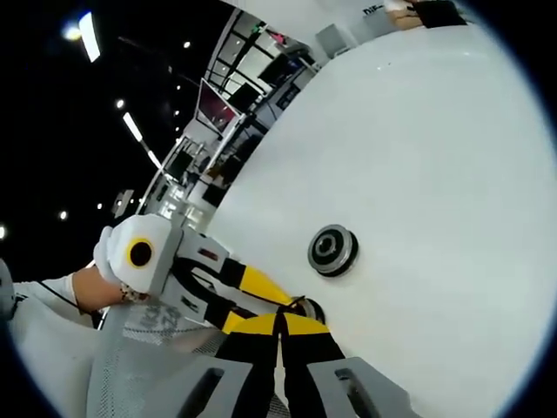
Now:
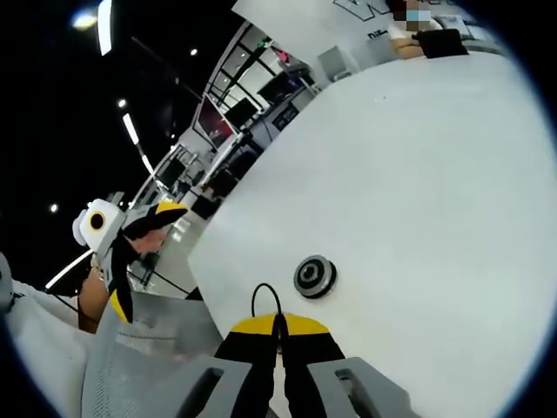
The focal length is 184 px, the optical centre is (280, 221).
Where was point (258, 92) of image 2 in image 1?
[259, 76]
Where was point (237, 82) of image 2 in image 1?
[236, 69]
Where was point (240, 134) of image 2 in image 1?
[243, 115]
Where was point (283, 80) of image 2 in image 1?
[282, 62]
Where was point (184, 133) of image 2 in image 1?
[188, 125]
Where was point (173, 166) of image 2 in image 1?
[180, 158]
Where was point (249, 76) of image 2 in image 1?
[247, 62]
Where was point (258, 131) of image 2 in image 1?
[263, 114]
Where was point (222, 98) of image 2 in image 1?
[222, 87]
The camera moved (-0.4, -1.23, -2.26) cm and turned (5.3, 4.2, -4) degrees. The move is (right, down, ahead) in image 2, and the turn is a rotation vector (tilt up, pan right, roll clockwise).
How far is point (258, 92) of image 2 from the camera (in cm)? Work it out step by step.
Match in image 1: (259, 76)
Lens distortion: too large to triangulate
Depth ≈ 260.6 cm
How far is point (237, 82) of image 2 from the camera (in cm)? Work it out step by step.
Match in image 1: (236, 69)
Lens distortion: too large to triangulate
Depth ≈ 280.6 cm
